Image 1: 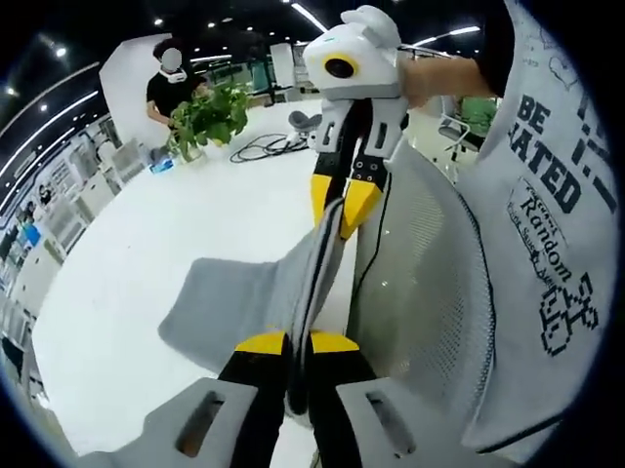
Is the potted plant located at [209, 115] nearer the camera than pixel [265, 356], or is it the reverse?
Pixel [265, 356]
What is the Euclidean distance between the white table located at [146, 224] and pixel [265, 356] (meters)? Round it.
About 0.64 m
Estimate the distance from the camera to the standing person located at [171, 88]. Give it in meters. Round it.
About 1.04 m
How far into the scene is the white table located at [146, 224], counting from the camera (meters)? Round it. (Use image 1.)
About 0.49 m
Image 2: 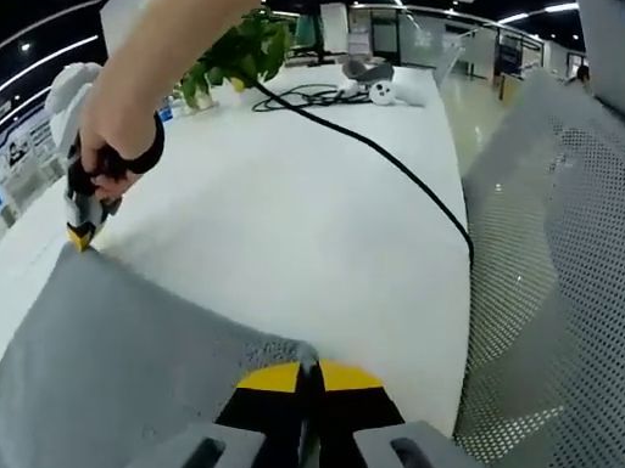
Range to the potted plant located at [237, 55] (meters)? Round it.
About 0.53 m
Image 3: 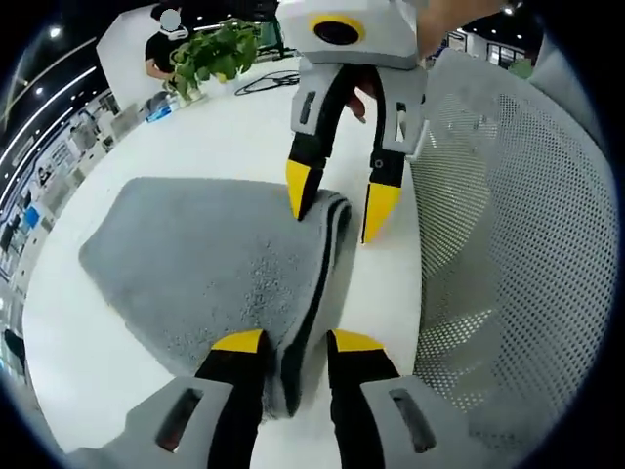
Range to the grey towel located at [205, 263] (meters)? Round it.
About 0.15 m
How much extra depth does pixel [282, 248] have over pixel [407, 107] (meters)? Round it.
About 0.06 m
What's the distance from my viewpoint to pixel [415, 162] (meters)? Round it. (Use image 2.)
About 0.31 m
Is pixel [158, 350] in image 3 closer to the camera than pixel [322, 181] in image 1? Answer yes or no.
Yes
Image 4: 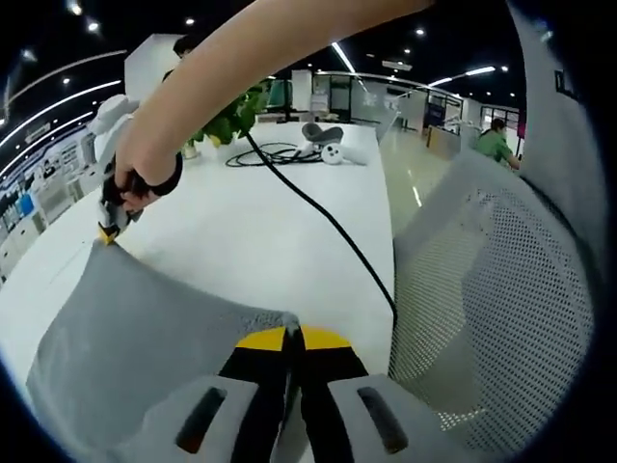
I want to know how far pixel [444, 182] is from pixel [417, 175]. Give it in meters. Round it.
About 3.07 m
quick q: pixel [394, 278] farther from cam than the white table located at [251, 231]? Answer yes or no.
No
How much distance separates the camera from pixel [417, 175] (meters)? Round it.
About 2.69 m
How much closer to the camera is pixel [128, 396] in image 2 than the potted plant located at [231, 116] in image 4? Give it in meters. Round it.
0.42 m
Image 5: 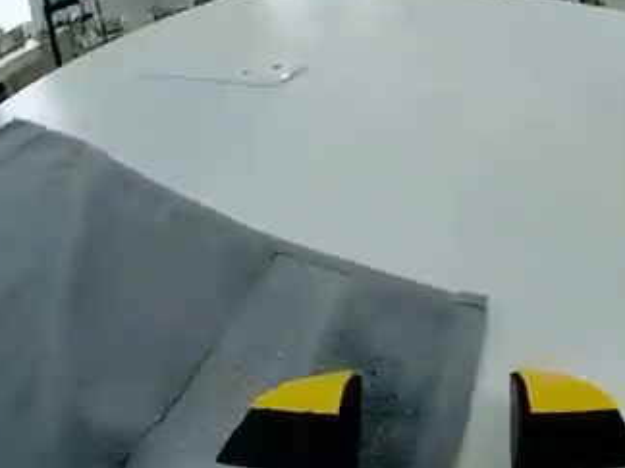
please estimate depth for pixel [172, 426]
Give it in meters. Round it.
About 0.14 m
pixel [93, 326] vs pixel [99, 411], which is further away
Pixel [93, 326]
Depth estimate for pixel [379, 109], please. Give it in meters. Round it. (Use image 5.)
About 0.31 m
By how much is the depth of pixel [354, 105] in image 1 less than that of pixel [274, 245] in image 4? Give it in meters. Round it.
0.11 m
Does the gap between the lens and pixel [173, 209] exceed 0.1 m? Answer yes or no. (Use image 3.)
Yes
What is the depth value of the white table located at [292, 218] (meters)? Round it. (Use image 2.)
About 0.24 m
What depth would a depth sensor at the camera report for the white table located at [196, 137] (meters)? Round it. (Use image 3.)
About 0.35 m
